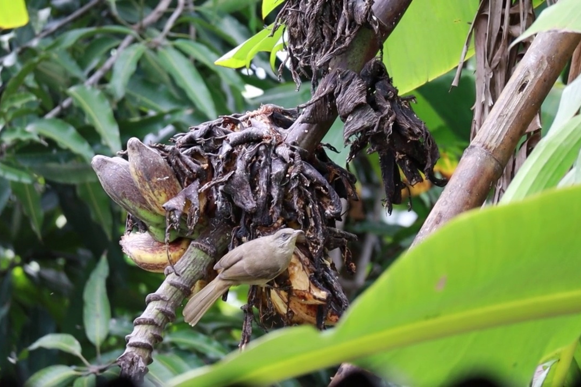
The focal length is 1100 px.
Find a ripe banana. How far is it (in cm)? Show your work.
Pixel: (152, 175)
Opposite edges: (132, 137), (165, 213)
Span in the image = sqrt((165 - 132)**2 + (213 - 137)**2) = 83 px
Physical span ~ 10.9 cm
Depth = focal length * physical span / span in the image = 1100 * 10.9 / 83 = 144.5 cm
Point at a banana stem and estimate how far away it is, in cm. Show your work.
Pixel: (170, 299)
Opposite edges: (121, 375), (221, 222)
Span in the image = sqrt((221 - 121)**2 + (375 - 222)**2) = 183 px
Physical span ~ 22.5 cm
Depth = focal length * physical span / span in the image = 1100 * 22.5 / 183 = 135.2 cm
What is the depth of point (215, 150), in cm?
150.0
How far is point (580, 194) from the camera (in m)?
1.172
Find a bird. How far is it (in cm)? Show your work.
Pixel: (245, 269)
Opposite edges: (183, 313), (301, 230)
Span in the image = sqrt((301 - 183)**2 + (313 - 230)**2) = 144 px
Physical span ~ 18.6 cm
Depth = focal length * physical span / span in the image = 1100 * 18.6 / 144 = 142.1 cm
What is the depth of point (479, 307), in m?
1.183
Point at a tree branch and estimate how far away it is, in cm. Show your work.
Pixel: (502, 129)
Opposite edges: (413, 244), (566, 34)
Span in the image = sqrt((566 - 413)**2 + (244 - 34)**2) = 260 px
Physical span ~ 37.0 cm
Depth = focal length * physical span / span in the image = 1100 * 37.0 / 260 = 156.5 cm
